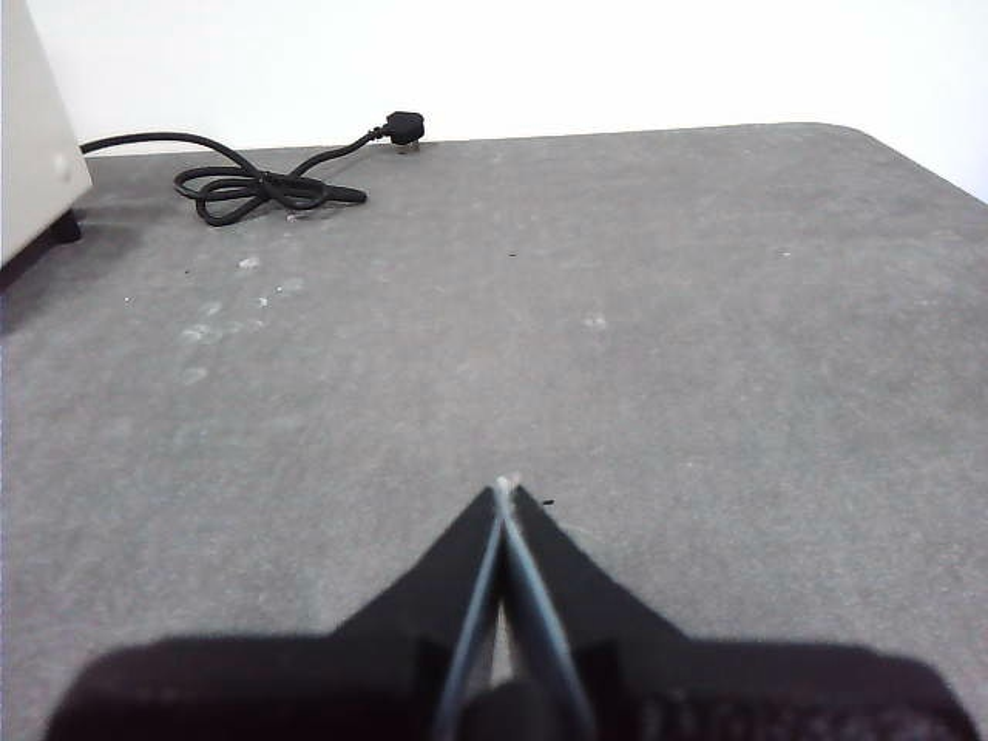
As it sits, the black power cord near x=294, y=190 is 2.9 cm tall.
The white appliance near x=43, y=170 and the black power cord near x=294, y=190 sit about 17.0 cm from each other.
